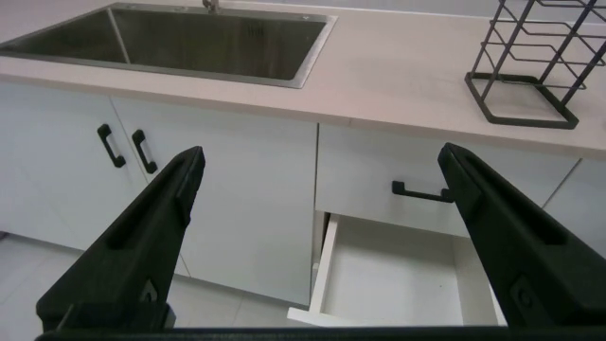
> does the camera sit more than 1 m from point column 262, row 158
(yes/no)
no
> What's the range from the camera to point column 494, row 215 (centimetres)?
That's 9.6 cm.
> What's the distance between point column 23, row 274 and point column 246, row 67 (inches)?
About 41.3 in apart.
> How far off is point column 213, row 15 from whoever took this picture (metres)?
Looks like 0.847 m.
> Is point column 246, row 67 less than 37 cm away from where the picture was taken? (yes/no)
no
